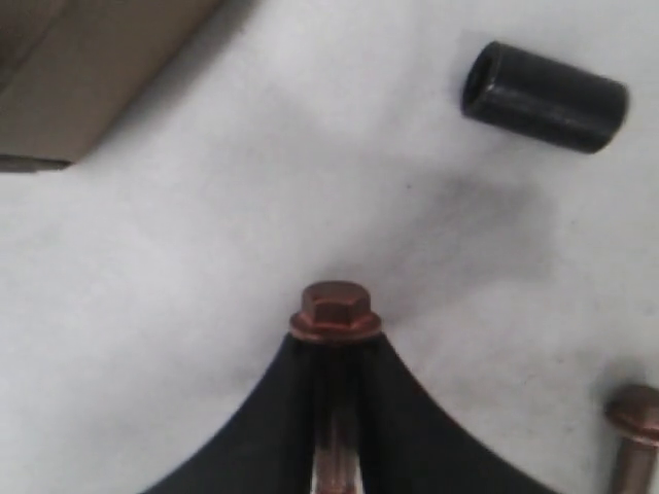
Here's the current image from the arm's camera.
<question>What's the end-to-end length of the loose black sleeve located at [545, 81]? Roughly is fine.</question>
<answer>About 4 centimeters.</answer>
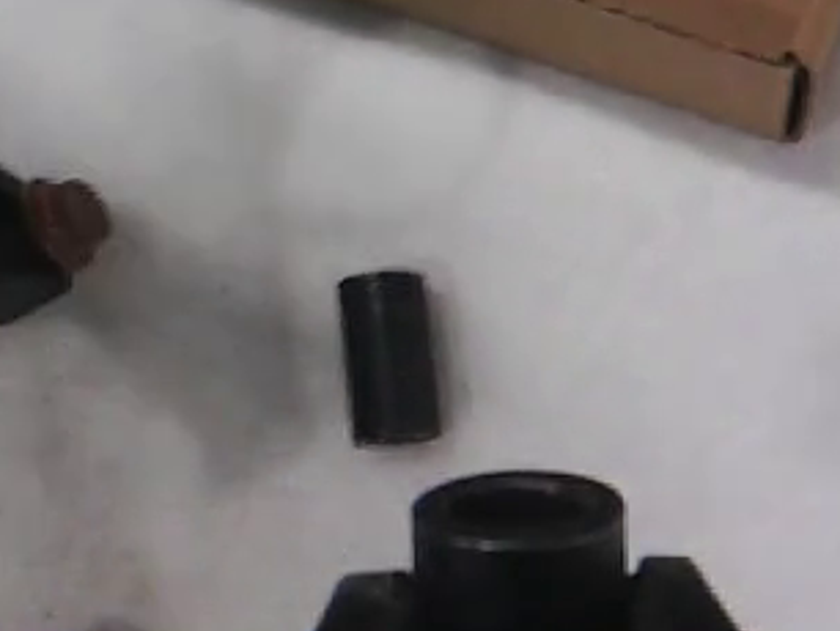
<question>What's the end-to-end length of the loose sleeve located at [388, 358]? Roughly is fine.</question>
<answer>About 3 centimeters.</answer>
